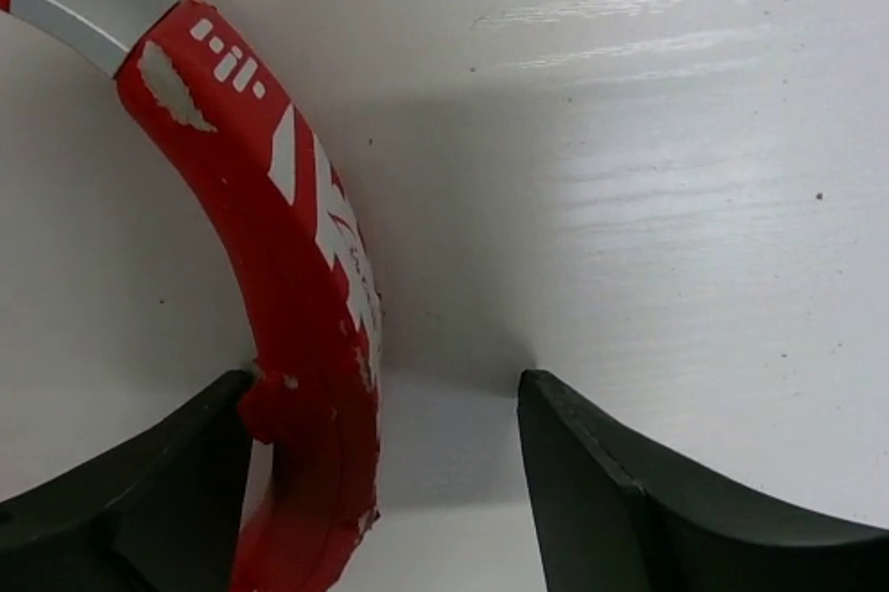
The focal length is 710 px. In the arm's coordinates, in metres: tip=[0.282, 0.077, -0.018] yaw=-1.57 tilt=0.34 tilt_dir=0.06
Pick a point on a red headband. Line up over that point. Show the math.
Red headband: pixel (196, 88)
Where the gripper would land: (385, 383)
Error right in the image ≈ -0.022 m
Error up in the image ≈ 0.070 m
Image right, in the arm's axes = (cos(yaw), sin(yaw)) = (cos(-1.57), sin(-1.57)) = (0.001, -1.000)
Image up, in the arm's axes = (-sin(yaw), cos(yaw)) = (1.000, 0.001)
Move = error right * image right + error up * image up = -0.022 * (0.001, -1.000) + 0.070 * (1.000, 0.001) = (0.070, 0.022) m
Goal = tip + move = (0.282, 0.077) + (0.070, 0.022) = (0.352, 0.099) m
Distance to move = sqrt(0.070^2 + 0.022^2) = 0.073 m
Lined up before the move (within 0.02 m)? 0.073 >= 0.02, so no
